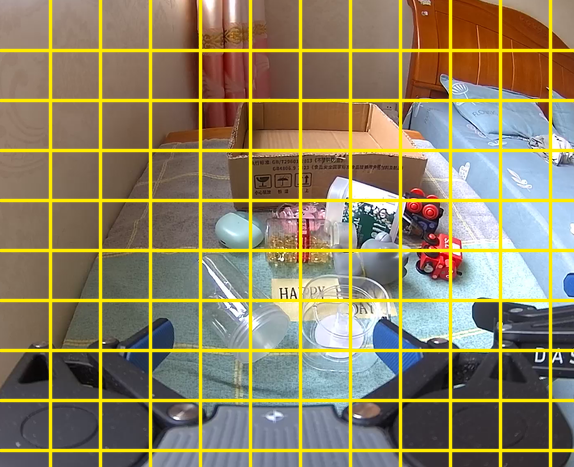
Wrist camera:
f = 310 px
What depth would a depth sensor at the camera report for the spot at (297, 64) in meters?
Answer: 1.363
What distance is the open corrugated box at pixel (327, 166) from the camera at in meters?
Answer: 0.358
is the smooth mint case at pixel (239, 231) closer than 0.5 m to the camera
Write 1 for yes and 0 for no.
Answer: 1
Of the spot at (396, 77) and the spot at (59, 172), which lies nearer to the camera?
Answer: spot at (59, 172)
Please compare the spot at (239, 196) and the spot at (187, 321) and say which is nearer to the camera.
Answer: spot at (187, 321)
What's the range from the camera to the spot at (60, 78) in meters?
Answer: 0.232
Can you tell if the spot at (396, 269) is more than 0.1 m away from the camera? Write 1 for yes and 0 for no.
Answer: 1
